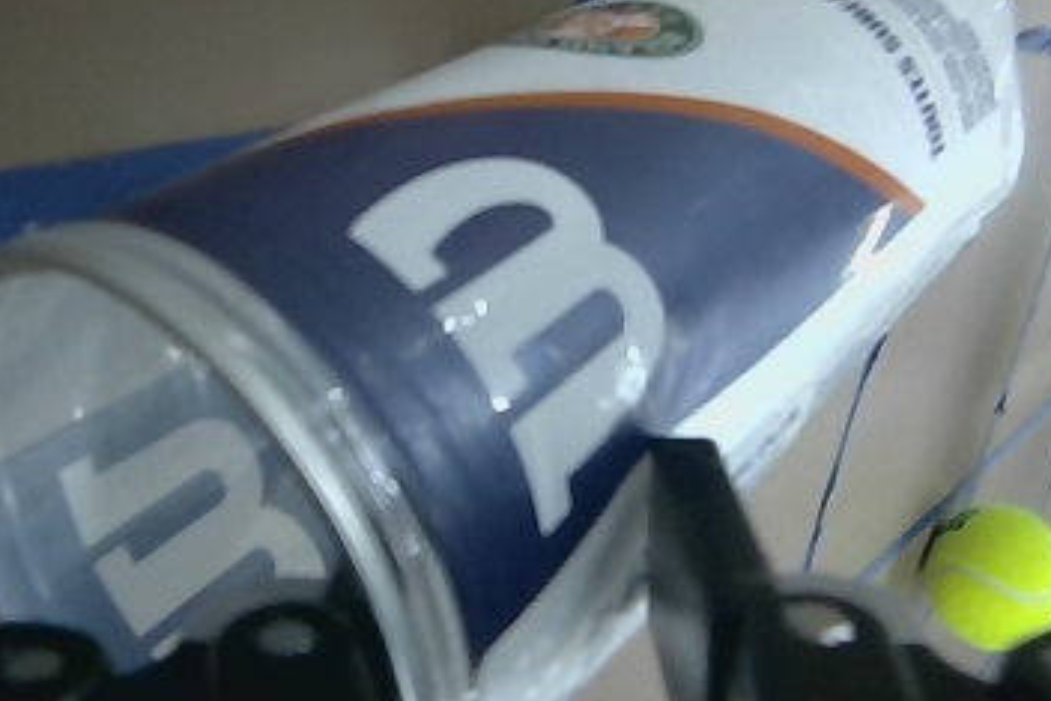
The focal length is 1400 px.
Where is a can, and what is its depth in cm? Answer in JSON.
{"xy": [377, 359], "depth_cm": 13.3}
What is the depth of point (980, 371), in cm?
64.4
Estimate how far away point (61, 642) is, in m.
0.110
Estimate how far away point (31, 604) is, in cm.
17.6
